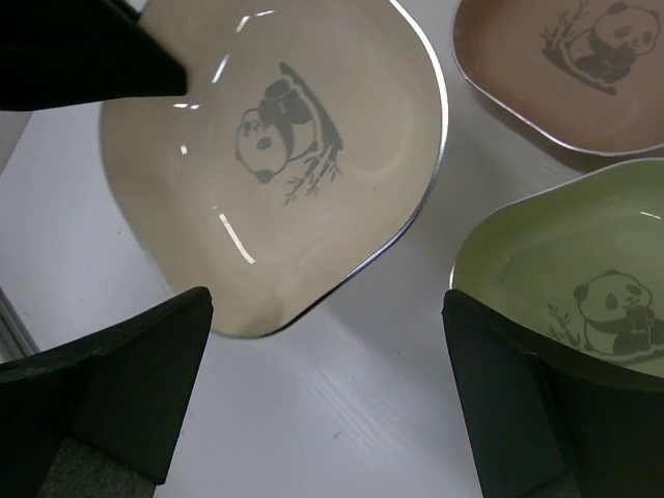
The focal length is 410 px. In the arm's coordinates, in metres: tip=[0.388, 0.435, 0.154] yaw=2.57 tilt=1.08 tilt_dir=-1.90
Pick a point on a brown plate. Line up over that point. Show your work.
Brown plate: at (575, 66)
Where the gripper would land: (416, 303)
Offset right in the image: about 0.102 m
Offset up in the image: about 0.138 m
Image right, in the arm's axes = (cos(yaw), sin(yaw)) = (cos(2.57), sin(2.57)) = (-0.841, 0.541)
Image up, in the arm's axes = (-sin(yaw), cos(yaw)) = (-0.541, -0.841)
Move = offset right * image right + offset up * image up = 0.102 * (-0.841, 0.541) + 0.138 * (-0.541, -0.841) = (-0.160, -0.061) m
Goal = tip + move = (0.388, 0.435) + (-0.160, -0.061) = (0.228, 0.374) m
Length of the move = sqrt((-0.160)^2 + (-0.061)^2) = 0.171 m
Already lined up (within 0.02 m)? 0.171 >= 0.02, so no
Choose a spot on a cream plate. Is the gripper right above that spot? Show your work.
Cream plate: at (264, 184)
Where the gripper would land: (416, 303)
Offset right in the image: about -0.038 m
Offset up in the image: about 0.052 m
Image right, in the arm's axes = (cos(yaw), sin(yaw)) = (cos(2.57), sin(2.57)) = (-0.841, 0.541)
Image up, in the arm's axes = (-sin(yaw), cos(yaw)) = (-0.541, -0.841)
Move = offset right * image right + offset up * image up = -0.038 * (-0.841, 0.541) + 0.052 * (-0.541, -0.841) = (0.004, -0.064) m
Goal = tip + move = (0.388, 0.435) + (0.004, -0.064) = (0.392, 0.371) m
Length of the move = sqrt(0.004^2 + (-0.064)^2) = 0.064 m
Lined up (within 0.02 m)? 0.064 >= 0.02, so no
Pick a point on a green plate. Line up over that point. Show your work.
Green plate: at (565, 261)
Where the gripper would land: (416, 303)
Offset right in the image: about 0.087 m
Offset up in the image: about 0.023 m
Image right, in the arm's axes = (cos(yaw), sin(yaw)) = (cos(2.57), sin(2.57)) = (-0.841, 0.541)
Image up, in the arm's axes = (-sin(yaw), cos(yaw)) = (-0.541, -0.841)
Move = offset right * image right + offset up * image up = 0.087 * (-0.841, 0.541) + 0.023 * (-0.541, -0.841) = (-0.086, 0.028) m
Goal = tip + move = (0.388, 0.435) + (-0.086, 0.028) = (0.302, 0.463) m
Length of the move = sqrt((-0.086)^2 + 0.028^2) = 0.090 m
Already lined up (within 0.02 m)? 0.090 >= 0.02, so no
